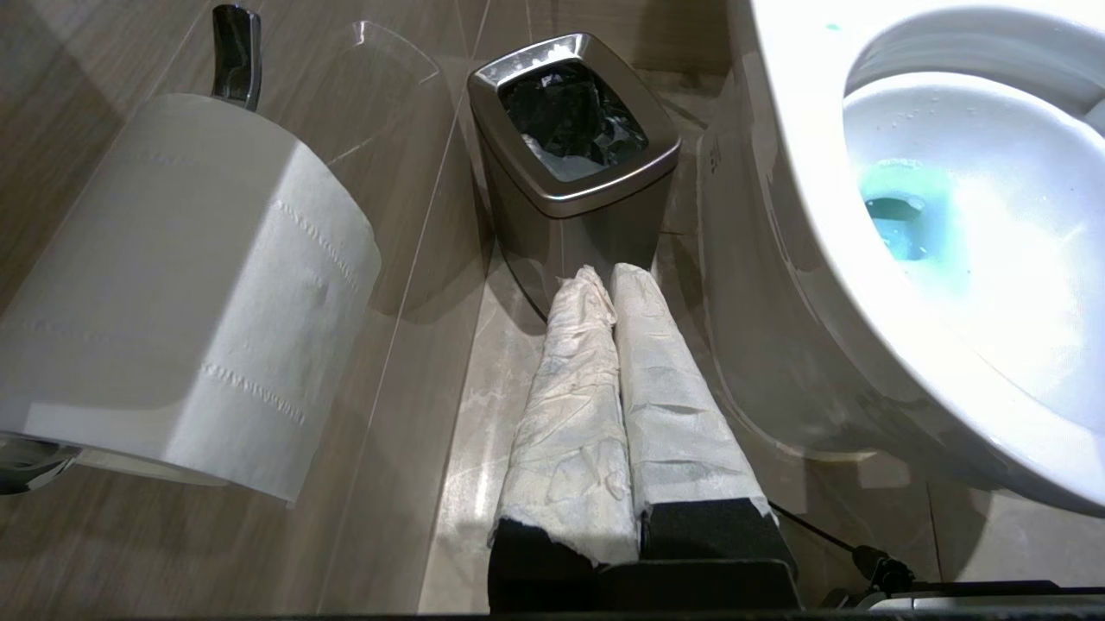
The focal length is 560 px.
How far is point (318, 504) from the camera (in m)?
0.396
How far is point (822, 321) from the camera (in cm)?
39.2
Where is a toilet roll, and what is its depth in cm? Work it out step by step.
Location: (191, 284)
Endpoints: (133, 459), (253, 111)
Span in pixels = √((253 − 133)² + (459 − 111)²) = 368 px
Physical span ≈ 9.9 cm
Depth = focal length × physical span ÷ span in pixels = 560 × 9.9 ÷ 368 = 15.1 cm
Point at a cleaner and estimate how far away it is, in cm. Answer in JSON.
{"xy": [898, 215], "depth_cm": 62.3}
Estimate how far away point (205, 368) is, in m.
0.142
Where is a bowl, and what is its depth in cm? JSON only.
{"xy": [803, 173], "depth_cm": 41.0}
